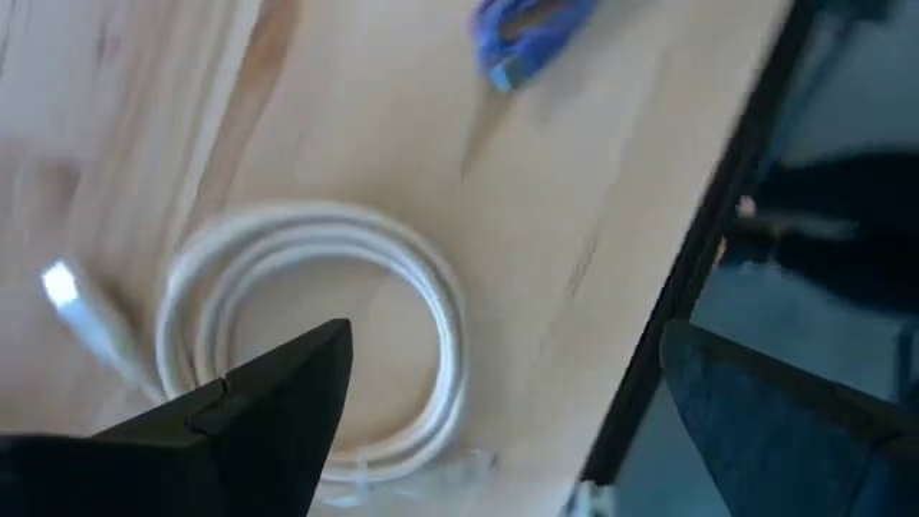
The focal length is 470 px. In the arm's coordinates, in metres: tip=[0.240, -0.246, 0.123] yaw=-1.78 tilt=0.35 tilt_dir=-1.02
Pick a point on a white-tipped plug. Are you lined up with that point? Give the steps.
White-tipped plug: pixel (88, 310)
Spot straight below the gripper: (428, 280)
Gap right in the picture ≈ -0.140 m
Gap up in the picture ≈ -0.009 m
Picture right, in the arm's axes = (cos(yaw), sin(yaw)) = (cos(-1.78), sin(-1.78)) = (-0.208, -0.978)
Picture up, in the arm's axes = (-sin(yaw), cos(yaw)) = (0.978, -0.208)
Move = gap right × picture right + gap up × picture up = -0.140 × (-0.208, -0.978) + (-0.009) × (0.978, -0.208) = (0.020, 0.139) m
Target = tip + move = (0.240, -0.246) + (0.020, 0.139) = (0.260, -0.107) m
Distance to move = √(0.020² + 0.139²) = 0.140 m
Lined up (within 0.02 m)? 0.140 ≥ 0.02, so no
